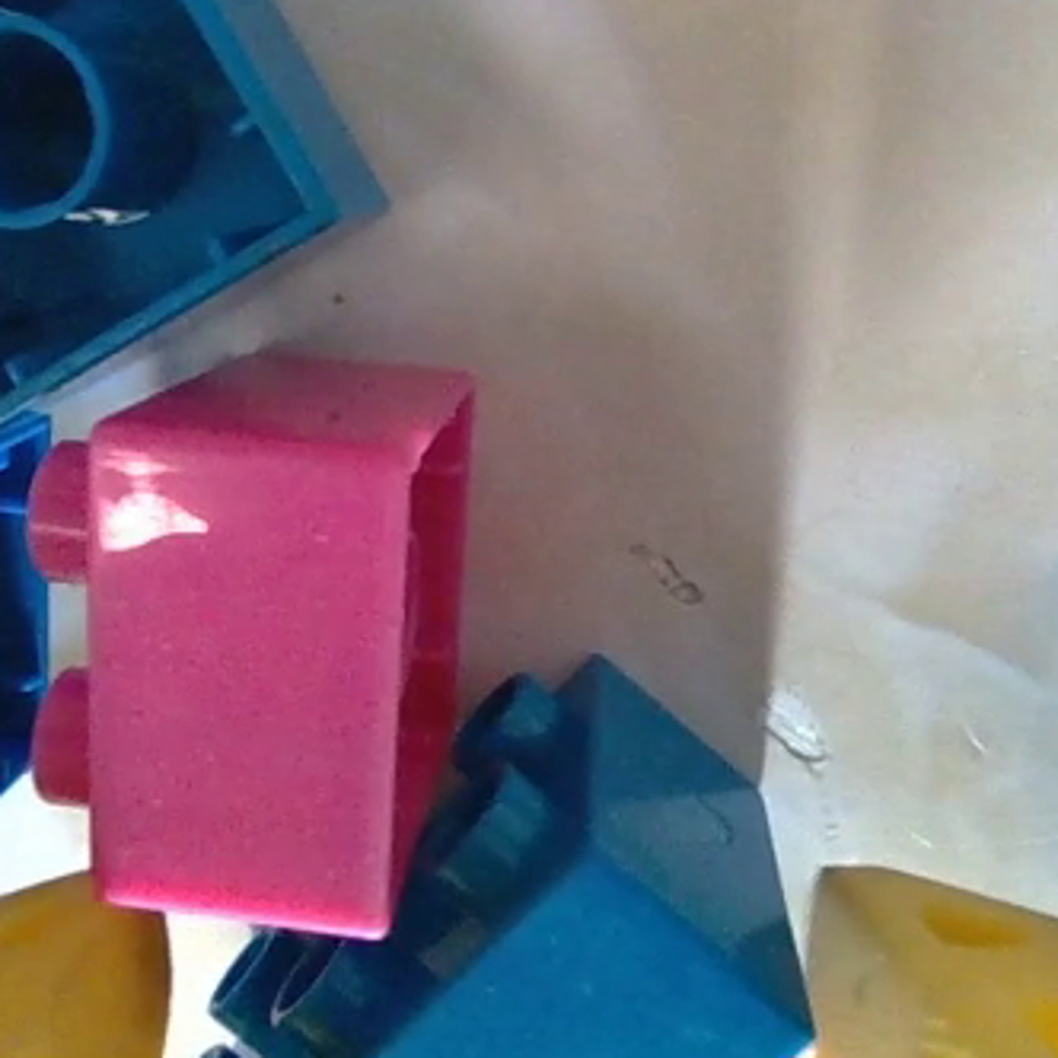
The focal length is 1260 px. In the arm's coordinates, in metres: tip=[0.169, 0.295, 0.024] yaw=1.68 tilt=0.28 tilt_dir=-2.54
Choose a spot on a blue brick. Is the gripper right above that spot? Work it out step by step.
Blue brick: at (562, 954)
Where the gripper would land: (490, 930)
Gap right in the picture ~ 0.007 m
Gap up in the picture ~ 0.006 m
Picture right, in the arm's axes = (cos(yaw), sin(yaw)) = (cos(1.68), sin(1.68)) = (-0.109, 0.994)
Picture up, in the arm's axes = (-sin(yaw), cos(yaw)) = (-0.994, -0.109)
Move = gap right * picture right + gap up * picture up = 0.007 * (-0.109, 0.994) + 0.006 * (-0.994, -0.109) = (-0.007, 0.006) m
Goal = tip + move = (0.169, 0.295) + (-0.007, 0.006) = (0.162, 0.301) m
Distance to move = sqrt((-0.007)**2 + 0.006**2) = 0.009 m
Lined up (within 0.02 m)? 0.009 < 0.02, so yes
